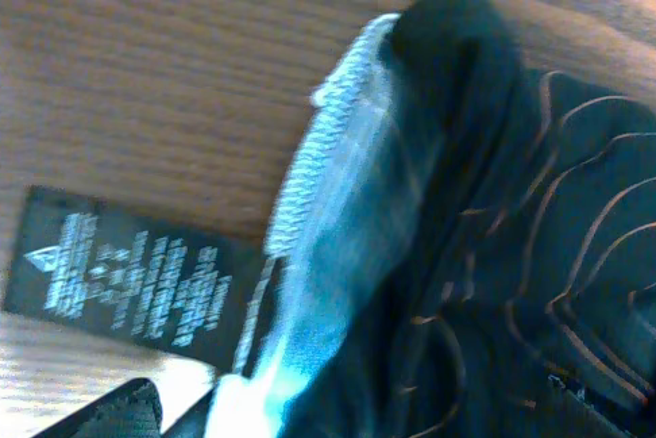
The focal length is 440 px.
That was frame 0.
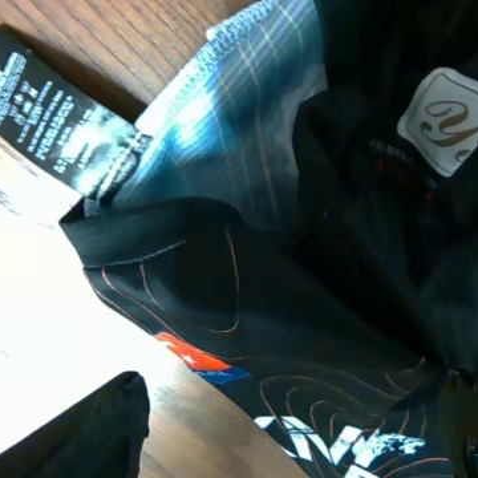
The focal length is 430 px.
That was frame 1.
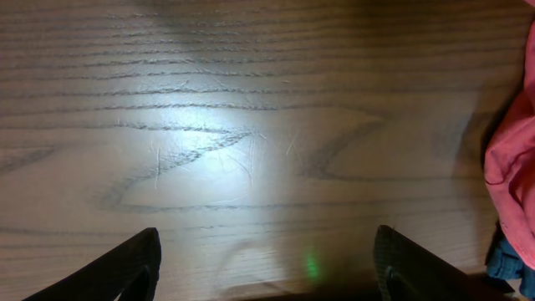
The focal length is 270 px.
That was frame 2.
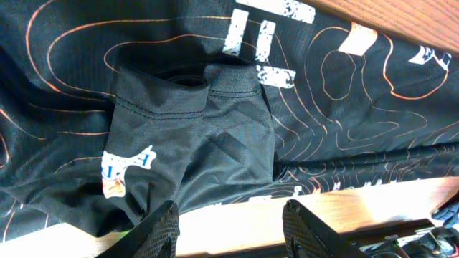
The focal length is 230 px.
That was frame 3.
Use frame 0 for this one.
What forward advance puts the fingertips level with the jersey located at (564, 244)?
approximately 3.7 centimetres
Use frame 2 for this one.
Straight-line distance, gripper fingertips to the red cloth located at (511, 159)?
approximately 19.2 centimetres
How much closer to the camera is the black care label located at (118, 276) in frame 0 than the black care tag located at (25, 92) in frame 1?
3.4 centimetres
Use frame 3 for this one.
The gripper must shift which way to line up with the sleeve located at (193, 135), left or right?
left
